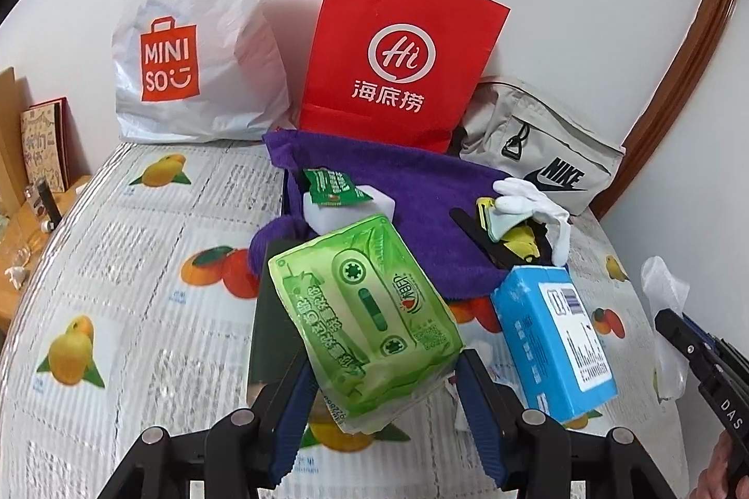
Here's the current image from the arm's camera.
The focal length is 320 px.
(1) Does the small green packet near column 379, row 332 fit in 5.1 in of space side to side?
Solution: Yes
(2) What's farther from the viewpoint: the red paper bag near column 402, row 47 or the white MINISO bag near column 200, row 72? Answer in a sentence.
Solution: Comparing how far the red paper bag near column 402, row 47 and the white MINISO bag near column 200, row 72 are from the camera, the farther is the red paper bag.
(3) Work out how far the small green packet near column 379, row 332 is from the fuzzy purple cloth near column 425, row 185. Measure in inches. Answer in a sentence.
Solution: In the real scene, the small green packet near column 379, row 332 and the fuzzy purple cloth near column 425, row 185 are separated by 13.8 in, point to point.
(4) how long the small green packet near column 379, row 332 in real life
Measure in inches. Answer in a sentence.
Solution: The longest measurement of the small green packet near column 379, row 332 is around 3.0 in.
